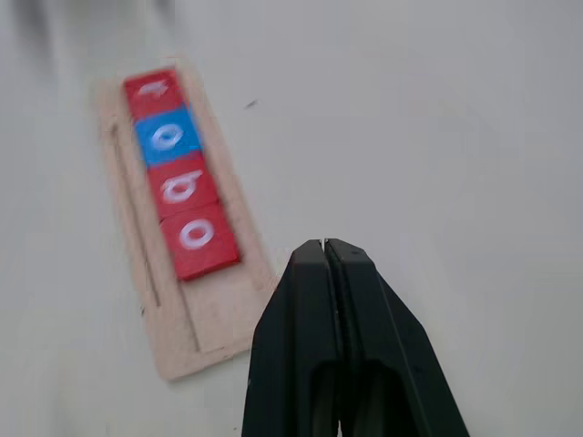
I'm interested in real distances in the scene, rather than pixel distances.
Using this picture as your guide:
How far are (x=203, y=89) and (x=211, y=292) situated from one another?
0.132 meters

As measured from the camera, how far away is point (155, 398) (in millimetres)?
161

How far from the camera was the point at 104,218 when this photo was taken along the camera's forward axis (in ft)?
0.637

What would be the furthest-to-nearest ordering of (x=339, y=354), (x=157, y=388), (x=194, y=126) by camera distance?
(x=194, y=126) → (x=157, y=388) → (x=339, y=354)

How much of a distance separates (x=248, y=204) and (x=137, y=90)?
0.106 m

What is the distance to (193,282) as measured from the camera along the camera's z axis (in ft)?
0.582

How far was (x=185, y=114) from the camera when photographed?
216mm

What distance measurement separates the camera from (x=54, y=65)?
23.6 cm

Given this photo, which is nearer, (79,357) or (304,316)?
(304,316)

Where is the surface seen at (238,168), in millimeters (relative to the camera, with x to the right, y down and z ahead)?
(-28, -29, 206)

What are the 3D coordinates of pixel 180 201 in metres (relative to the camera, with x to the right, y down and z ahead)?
(-0.056, -0.009, 0.191)

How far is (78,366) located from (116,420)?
0.031 meters

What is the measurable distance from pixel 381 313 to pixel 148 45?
0.821ft

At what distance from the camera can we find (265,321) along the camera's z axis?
69 millimetres

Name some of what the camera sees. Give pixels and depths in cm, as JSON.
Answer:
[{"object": "tray", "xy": [196, 338], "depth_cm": 17.0}]

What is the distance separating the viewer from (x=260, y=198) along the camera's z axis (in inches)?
7.83

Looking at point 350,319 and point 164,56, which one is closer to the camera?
point 350,319

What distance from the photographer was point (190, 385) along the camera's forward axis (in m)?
0.163
